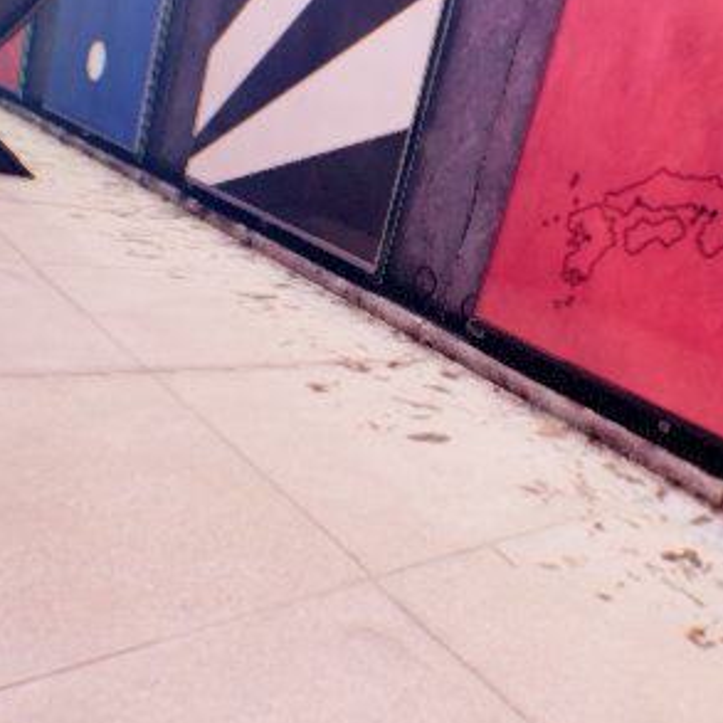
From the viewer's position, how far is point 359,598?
2.25m

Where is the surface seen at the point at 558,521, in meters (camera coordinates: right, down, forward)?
(0.75, 0.58, 2.96)

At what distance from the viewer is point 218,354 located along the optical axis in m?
3.78

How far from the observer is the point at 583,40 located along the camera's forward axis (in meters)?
3.83

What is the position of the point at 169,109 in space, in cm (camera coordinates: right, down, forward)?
(-179, -241, 745)

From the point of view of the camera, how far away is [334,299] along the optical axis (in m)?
5.26

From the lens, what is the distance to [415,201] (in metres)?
4.98

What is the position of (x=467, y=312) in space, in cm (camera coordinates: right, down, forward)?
(65, -31, 469)

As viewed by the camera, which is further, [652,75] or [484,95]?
[484,95]

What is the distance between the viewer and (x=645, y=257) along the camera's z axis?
3625 mm

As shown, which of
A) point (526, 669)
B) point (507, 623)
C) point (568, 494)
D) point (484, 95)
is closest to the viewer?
point (526, 669)

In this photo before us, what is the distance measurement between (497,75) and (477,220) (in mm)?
860

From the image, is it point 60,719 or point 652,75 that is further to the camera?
point 652,75

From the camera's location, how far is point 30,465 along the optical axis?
2511 mm

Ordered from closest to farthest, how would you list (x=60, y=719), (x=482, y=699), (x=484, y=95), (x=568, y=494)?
(x=60, y=719) → (x=482, y=699) → (x=568, y=494) → (x=484, y=95)

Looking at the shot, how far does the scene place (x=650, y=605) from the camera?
8.36 feet

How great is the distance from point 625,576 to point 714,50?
2.31 meters

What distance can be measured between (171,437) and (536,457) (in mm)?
1575

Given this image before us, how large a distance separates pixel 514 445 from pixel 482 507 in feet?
2.32

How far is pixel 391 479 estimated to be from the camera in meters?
2.97

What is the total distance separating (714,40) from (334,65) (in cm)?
277

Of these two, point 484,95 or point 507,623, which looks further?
point 484,95

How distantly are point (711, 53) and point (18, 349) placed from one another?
323 cm
